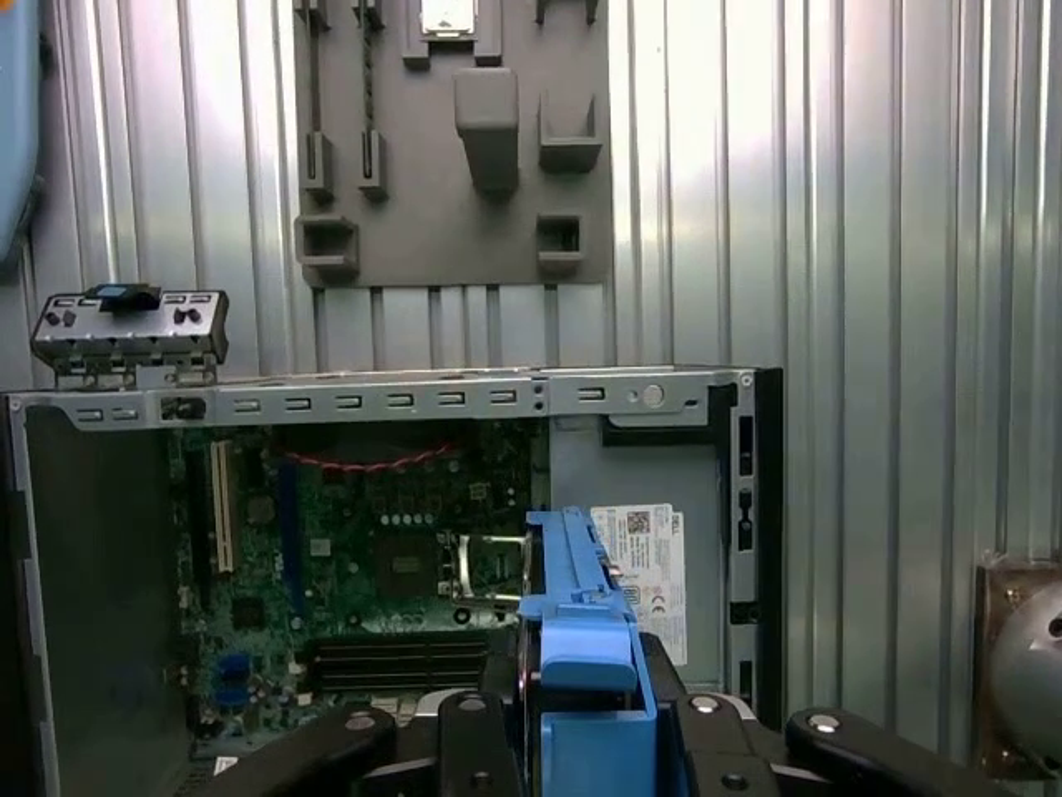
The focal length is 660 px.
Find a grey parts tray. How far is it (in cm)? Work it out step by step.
Position in the image: (470, 175)
Edge pixels: (301, 144), (606, 139)
Size in the image = √((606 - 301)² + (144 - 139)²) = 305 px
True size ≈ 19.3 cm
Distance from the camera = focal length · true size / size in the image = 660 · 19.3 / 305 = 41.8 cm
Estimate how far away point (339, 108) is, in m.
0.428
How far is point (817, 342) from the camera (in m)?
0.456
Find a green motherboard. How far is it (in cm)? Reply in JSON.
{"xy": [352, 552], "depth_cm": 44.3}
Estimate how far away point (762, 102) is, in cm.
44.4
